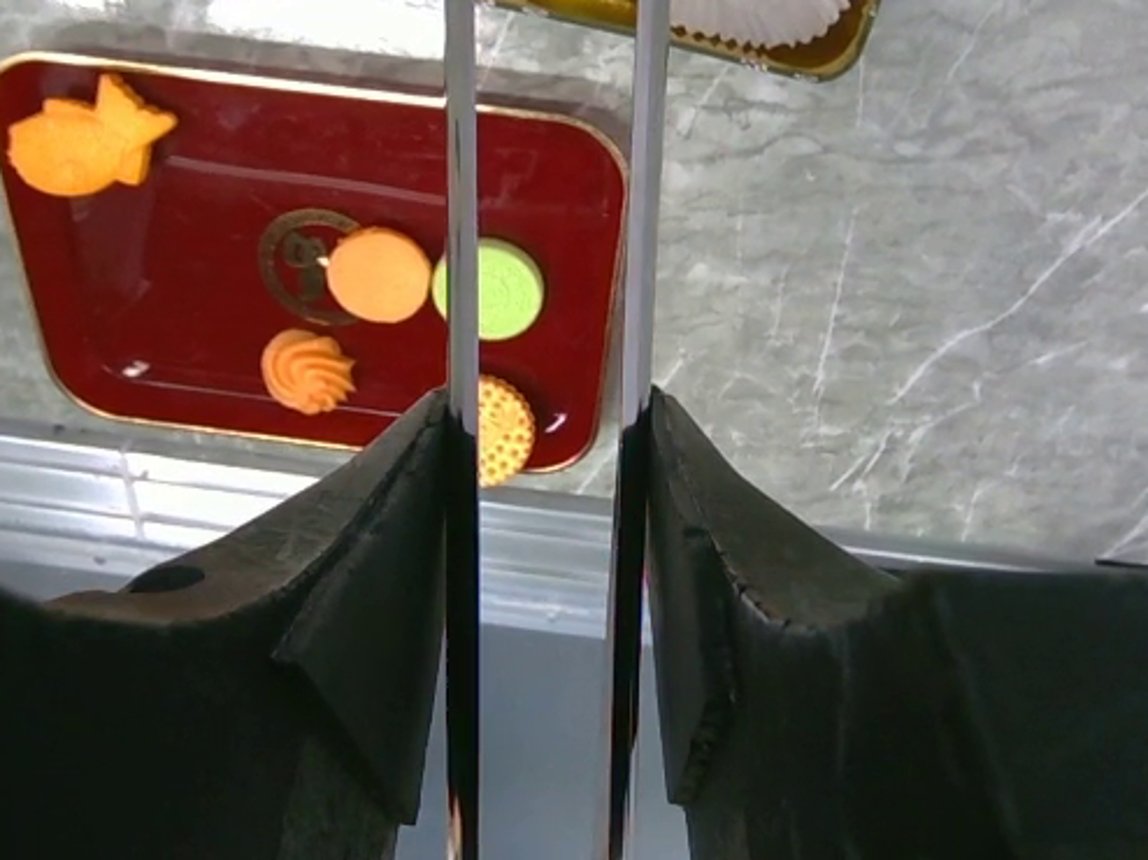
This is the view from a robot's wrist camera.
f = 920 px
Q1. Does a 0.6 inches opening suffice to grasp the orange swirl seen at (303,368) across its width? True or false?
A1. False.

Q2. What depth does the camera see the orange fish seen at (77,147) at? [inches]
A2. Around 13.2 inches.

